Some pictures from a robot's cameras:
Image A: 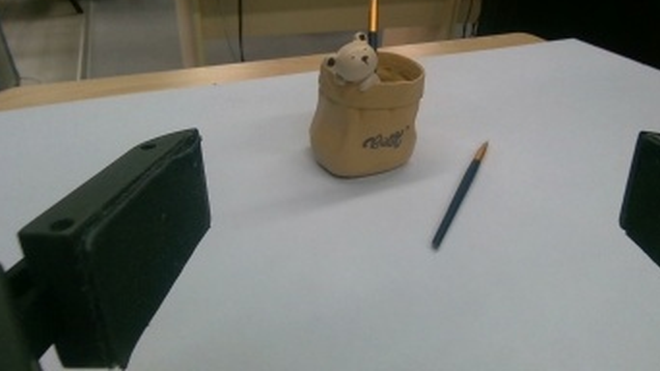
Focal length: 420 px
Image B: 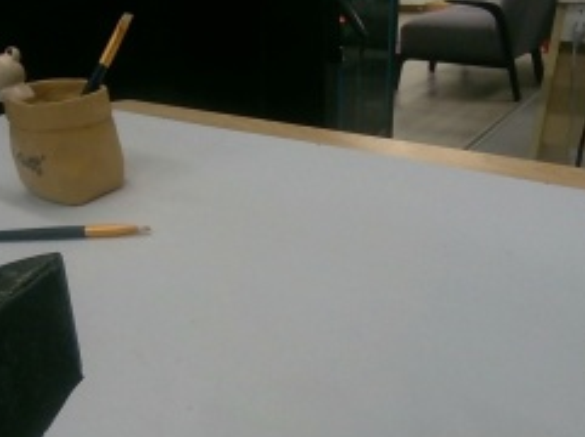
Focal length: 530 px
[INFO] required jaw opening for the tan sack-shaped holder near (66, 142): 7.8 cm.
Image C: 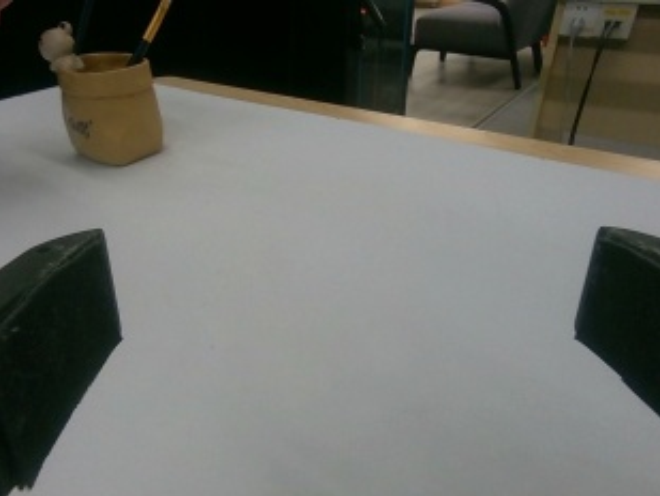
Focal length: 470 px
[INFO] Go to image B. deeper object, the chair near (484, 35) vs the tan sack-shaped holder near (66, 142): The chair.
